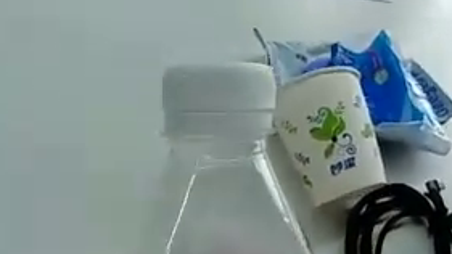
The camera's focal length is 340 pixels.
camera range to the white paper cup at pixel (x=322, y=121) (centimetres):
20.7
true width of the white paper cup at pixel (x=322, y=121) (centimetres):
5.9
